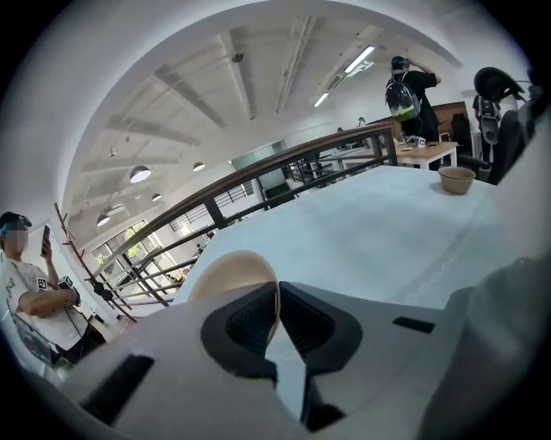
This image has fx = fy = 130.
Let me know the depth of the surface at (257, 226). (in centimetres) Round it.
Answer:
approx. 50 cm
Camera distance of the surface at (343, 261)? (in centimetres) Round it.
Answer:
approx. 21 cm
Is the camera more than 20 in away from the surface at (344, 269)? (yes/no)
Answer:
no
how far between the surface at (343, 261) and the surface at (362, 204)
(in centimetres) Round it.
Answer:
approx. 22 cm
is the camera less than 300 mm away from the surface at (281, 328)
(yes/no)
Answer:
yes
